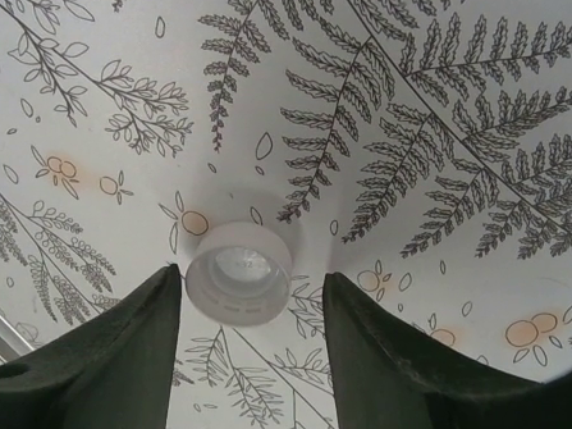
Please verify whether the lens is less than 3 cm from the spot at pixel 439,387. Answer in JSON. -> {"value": false}
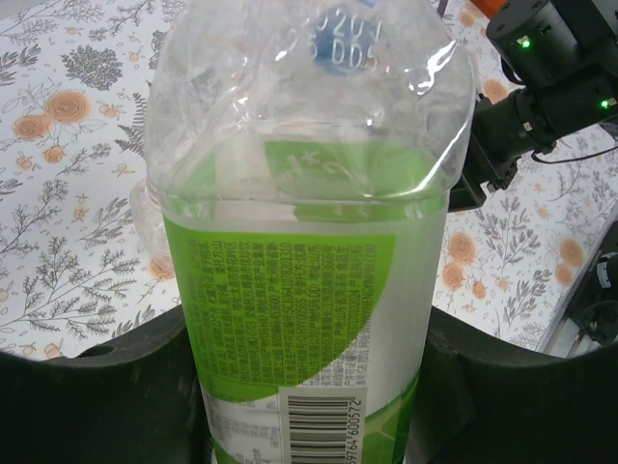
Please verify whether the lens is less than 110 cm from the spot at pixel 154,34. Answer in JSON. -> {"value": true}
